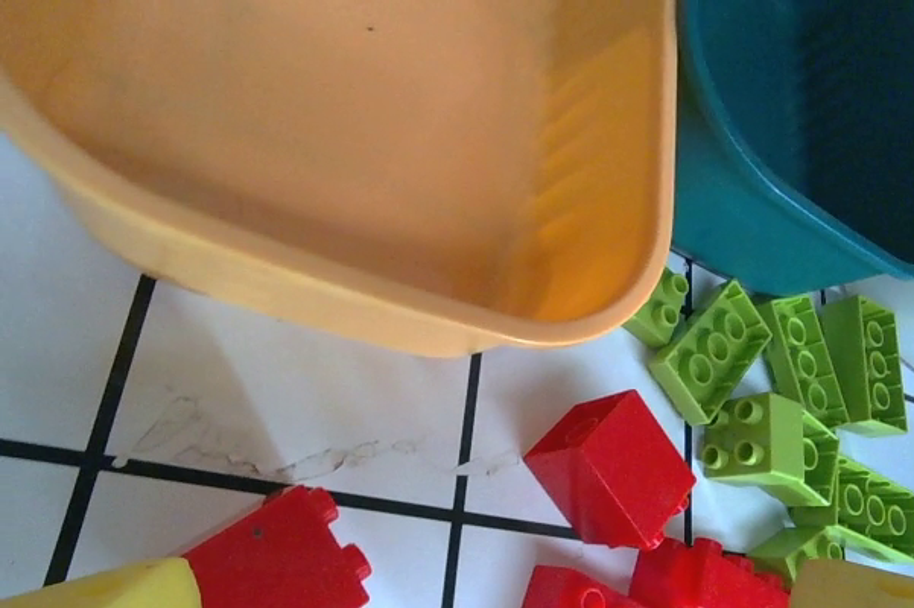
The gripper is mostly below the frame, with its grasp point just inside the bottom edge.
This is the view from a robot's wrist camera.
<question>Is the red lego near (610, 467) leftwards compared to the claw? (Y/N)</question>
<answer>N</answer>
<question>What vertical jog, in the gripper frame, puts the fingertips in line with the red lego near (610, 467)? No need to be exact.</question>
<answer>0.04 m down</answer>
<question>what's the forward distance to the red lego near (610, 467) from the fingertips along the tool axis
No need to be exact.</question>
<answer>about 0.08 m</answer>
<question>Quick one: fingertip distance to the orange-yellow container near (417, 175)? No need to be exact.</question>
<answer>about 0.15 m</answer>
